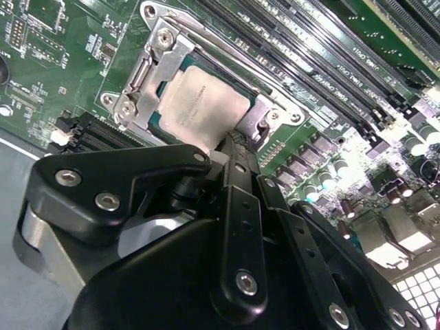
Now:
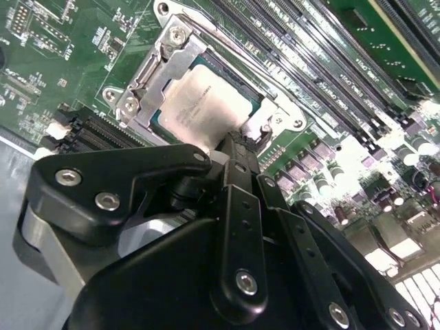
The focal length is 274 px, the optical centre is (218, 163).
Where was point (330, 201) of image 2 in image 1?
[335, 193]
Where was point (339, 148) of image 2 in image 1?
[341, 141]
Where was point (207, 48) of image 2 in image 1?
[195, 47]
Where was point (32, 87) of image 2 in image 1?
[36, 96]
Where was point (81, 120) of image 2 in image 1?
[81, 126]
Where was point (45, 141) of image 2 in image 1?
[51, 147]
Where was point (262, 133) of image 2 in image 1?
[260, 129]
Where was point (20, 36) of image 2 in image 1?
[19, 48]
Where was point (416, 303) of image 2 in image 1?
[426, 297]
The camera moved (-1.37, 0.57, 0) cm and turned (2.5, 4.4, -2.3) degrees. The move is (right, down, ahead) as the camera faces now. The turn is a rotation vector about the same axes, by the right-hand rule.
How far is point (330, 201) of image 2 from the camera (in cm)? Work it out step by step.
Same point in image 1: (335, 193)
Lens distortion: small
Corrected for the turn = (335, 193) rotated by (-2.5, -4.4, 2.3) degrees = (310, 208)
Disparity in x = 310 - 330 = -20 px
Pixels from centre = 310 - 218 = 92 px
Depth = (focal length * move right - pixels from centre * move ahead) / disparity = (274 * (-1.37) - 92 * 0) / (-20) = (-375.38 - 0) / (-20) = -375.38 / (-20) = 18.8 cm
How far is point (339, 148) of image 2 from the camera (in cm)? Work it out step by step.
Same point in image 1: (341, 141)
Lens distortion: small
Corrected for the turn = (341, 141) rotated by (-2.5, -4.4, 2.3) degrees = (317, 158)
Disparity in x = 317 - 339 = -22 px
Pixels from centre = 317 - 218 = 99 px
Depth = (focal length * move right - pixels from centre * move ahead) / disparity = (274 * (-1.37) - 99 * 0) / (-22) = (-375.38 - 0) / (-22) = -375.38 / (-22) = 17.1 cm
